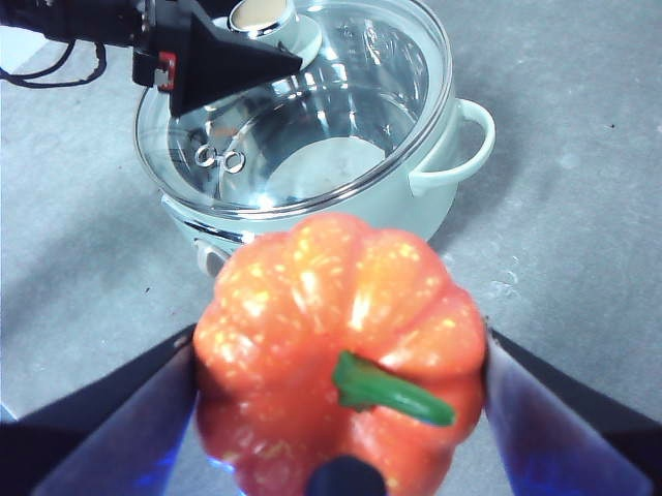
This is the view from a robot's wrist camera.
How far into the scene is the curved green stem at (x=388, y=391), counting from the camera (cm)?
about 9.2 cm
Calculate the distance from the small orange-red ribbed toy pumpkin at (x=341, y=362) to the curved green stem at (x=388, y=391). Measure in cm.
about 1.1 cm
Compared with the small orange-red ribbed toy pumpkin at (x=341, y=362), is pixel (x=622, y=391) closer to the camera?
no
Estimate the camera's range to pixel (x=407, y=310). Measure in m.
about 0.100 m
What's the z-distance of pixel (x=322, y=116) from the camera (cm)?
about 46.0 cm
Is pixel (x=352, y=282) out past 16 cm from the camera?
no
